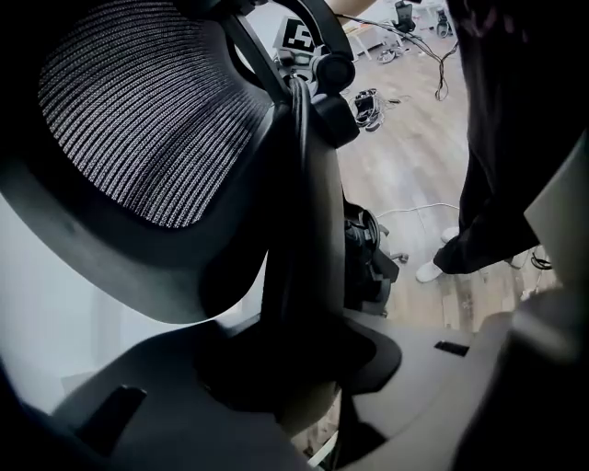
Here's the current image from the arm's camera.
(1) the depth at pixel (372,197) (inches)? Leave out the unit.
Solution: 42.1
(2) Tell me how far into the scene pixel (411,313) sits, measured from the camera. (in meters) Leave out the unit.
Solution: 0.657
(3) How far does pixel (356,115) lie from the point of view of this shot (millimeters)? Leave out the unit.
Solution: 1303
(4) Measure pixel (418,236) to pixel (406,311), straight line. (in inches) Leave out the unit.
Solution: 19.7
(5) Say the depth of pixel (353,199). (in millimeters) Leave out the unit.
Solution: 1188
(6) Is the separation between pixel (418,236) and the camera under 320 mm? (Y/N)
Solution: N
